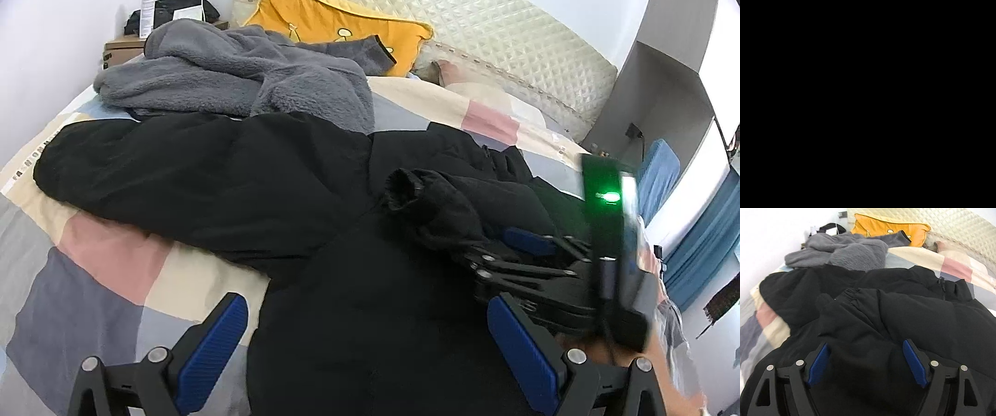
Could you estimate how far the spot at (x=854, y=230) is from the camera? 0.77 m
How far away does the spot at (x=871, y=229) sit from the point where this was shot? 0.72 m
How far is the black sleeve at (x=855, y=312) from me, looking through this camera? 0.14 m
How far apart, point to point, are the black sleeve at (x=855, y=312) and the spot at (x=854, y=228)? 0.97 m
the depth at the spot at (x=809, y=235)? 1.00 m
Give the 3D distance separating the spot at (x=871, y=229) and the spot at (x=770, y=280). 0.78 m
